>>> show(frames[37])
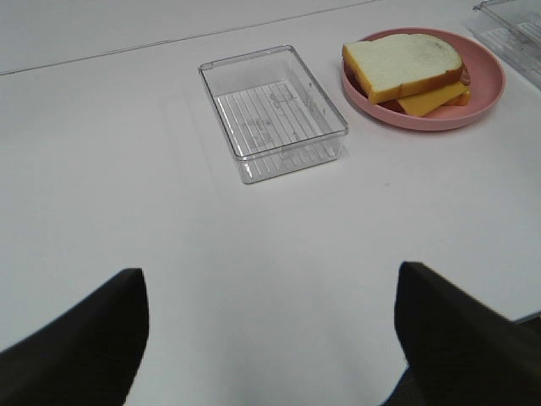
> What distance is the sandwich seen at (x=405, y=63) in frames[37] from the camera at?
I'd say 0.532 meters.
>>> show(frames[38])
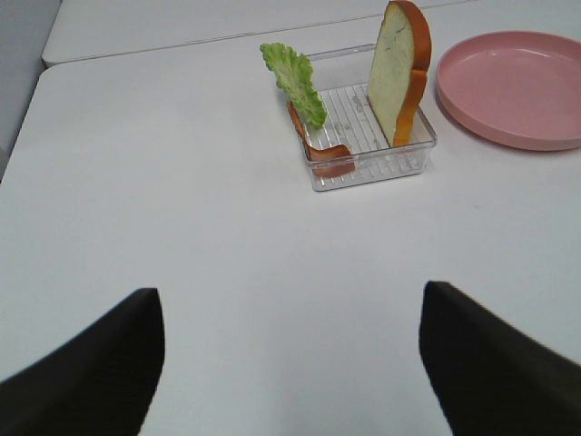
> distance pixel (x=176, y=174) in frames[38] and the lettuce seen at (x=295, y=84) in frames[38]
approx 0.175 meters
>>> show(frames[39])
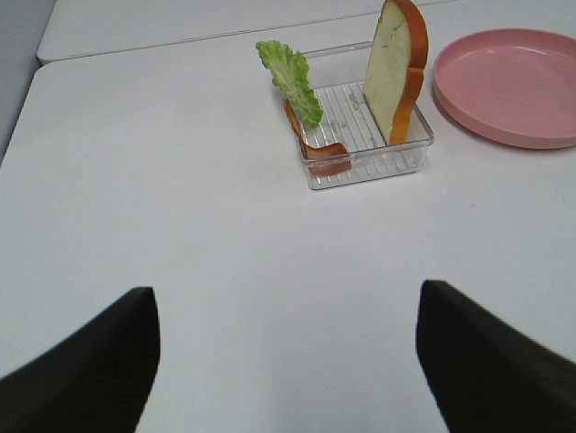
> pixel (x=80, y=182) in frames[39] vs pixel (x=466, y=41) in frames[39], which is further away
Pixel (x=466, y=41) in frames[39] lies farther out.
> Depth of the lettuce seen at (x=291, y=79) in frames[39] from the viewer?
The camera is 0.528 meters from the lettuce seen at (x=291, y=79) in frames[39].
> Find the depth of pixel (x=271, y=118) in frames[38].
I'd say 0.560 meters.
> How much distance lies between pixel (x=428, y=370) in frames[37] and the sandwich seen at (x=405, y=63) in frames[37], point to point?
I'd say 0.493 meters.
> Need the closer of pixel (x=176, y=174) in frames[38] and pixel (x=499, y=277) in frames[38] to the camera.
That would be pixel (x=499, y=277) in frames[38].
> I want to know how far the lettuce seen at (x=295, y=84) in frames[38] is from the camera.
Looks like 0.531 meters.
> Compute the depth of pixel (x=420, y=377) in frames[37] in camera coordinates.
0.106 meters from the camera.
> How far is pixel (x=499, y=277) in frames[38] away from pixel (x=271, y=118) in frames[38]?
It's about 0.313 meters.
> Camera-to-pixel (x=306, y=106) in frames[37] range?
Somewhere near 0.563 meters.
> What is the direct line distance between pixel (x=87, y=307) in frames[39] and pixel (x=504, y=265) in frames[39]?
Around 0.371 meters.
